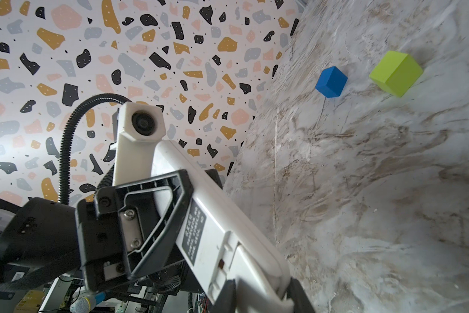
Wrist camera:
Query: To make 'the green cube located at (397, 71) is ___ the camera than the blue cube located at (331, 83)' false, which would you put in the blank, farther from or closer to?
Result: farther from
Query: If you push the green cube located at (397, 71) toward the centre of the photo, on which side of it are you, left or right?
Result: right
